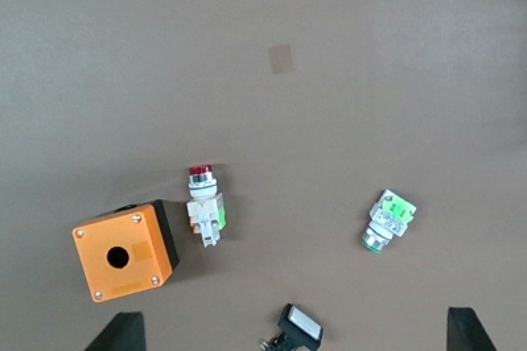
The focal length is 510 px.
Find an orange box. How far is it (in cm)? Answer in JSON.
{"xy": [126, 247], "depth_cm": 49.7}
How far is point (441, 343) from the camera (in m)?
0.58
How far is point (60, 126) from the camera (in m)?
0.55
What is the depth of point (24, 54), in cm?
54.2
